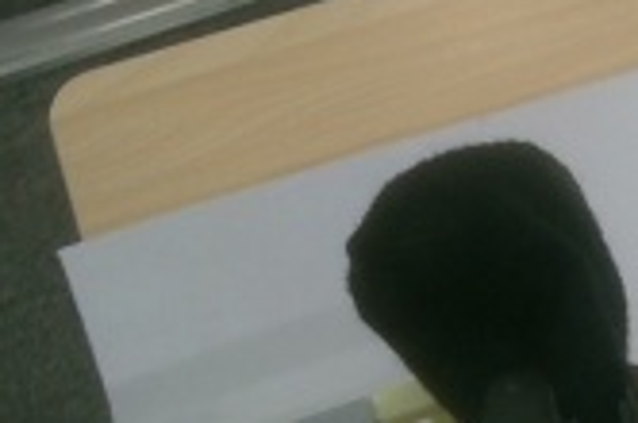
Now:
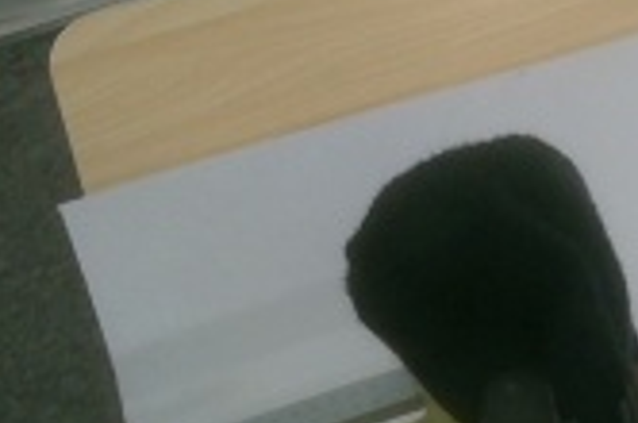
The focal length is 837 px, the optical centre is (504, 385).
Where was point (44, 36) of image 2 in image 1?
[48, 75]
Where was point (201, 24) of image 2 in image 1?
[189, 80]
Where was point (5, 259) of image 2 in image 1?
[11, 288]
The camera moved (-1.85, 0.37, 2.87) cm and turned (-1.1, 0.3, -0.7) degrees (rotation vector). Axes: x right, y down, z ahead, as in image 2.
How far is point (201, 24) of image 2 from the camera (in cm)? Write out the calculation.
In image 1: (189, 80)
Lens distortion: small
With the camera's turn undone = (189, 80) rotated by (1.1, -0.3, 0.7) degrees = (186, 57)
Disparity in y = 57 - 24 = 33 px
Pixels from centre = 57 - 385 = -328 px
Depth = (focal length × move down - pixels from centre × move ahead) / disparity = (837 × 0.37 - (-328) × 2.87) / 33 = (309.69 - (-941.36)) / 33 = 1251.05 / 33 = 37.9 cm
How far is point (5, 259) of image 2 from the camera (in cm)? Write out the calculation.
In image 1: (11, 288)
Lens distortion: small
With the camera's turn undone = (11, 288) rotated by (1.1, -0.3, 0.7) degrees = (5, 265)
Disparity in y = 265 - 259 = 6 px, too small to triangulate
Depth ≈ 106.7 cm
